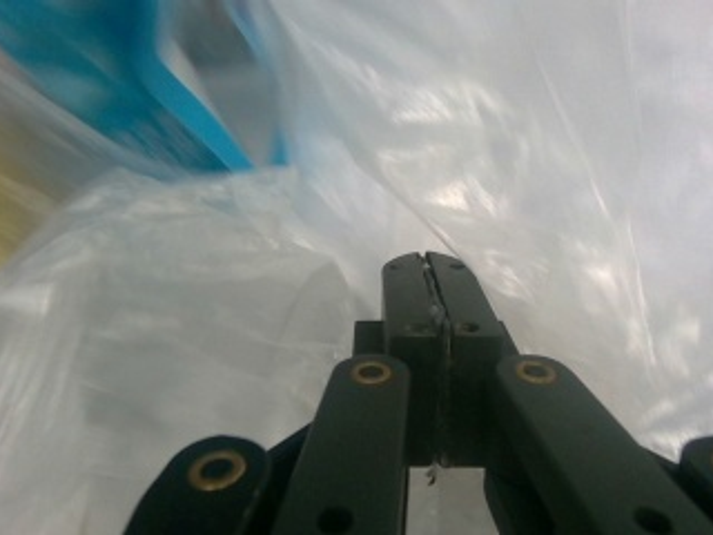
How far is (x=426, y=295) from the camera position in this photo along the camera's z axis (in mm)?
92

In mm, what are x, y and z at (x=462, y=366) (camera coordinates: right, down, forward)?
(17, 16, 78)

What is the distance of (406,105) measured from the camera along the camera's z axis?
17.3 cm

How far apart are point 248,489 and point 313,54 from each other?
0.162 meters

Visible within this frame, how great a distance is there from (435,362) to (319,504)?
3.5cm

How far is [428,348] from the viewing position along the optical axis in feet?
0.259

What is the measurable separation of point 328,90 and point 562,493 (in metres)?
0.158

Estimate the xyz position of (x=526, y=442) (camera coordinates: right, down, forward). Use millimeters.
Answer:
(21, 22, 59)

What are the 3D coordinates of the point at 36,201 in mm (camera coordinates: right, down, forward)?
(-114, -23, 178)

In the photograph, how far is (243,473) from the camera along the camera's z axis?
55 mm

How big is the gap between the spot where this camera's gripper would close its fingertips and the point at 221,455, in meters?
0.064

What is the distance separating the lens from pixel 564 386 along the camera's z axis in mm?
67

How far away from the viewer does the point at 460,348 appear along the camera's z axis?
0.254ft

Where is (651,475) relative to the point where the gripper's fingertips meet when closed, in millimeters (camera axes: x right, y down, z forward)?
(17, 16, -62)

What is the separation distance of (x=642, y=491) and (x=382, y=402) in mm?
32

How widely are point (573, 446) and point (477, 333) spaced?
26mm

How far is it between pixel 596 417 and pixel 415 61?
0.494ft

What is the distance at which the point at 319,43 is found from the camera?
0.179 metres

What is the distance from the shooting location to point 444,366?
0.079m

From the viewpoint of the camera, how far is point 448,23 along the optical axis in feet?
0.584
